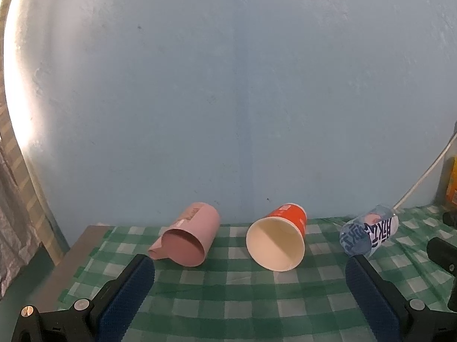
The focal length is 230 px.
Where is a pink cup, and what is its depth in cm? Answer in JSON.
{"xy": [188, 236], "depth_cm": 34.5}
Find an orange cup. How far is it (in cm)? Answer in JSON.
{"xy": [277, 241], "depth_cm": 34.6}
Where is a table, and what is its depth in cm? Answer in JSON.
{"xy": [250, 329], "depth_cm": 24.0}
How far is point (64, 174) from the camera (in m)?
0.390
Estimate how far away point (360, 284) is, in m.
0.089
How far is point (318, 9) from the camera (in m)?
0.293
